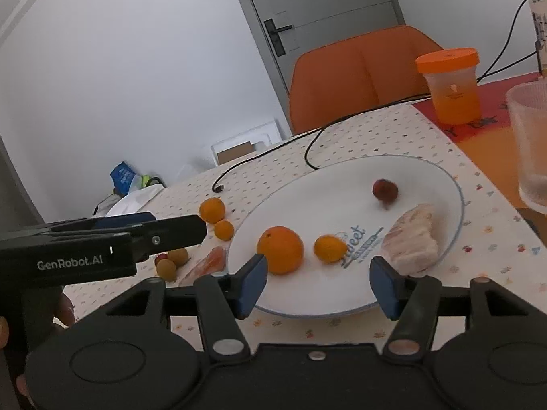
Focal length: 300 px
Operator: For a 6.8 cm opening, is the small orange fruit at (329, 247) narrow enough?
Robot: Yes.
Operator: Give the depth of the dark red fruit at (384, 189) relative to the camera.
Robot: 28.0 cm.
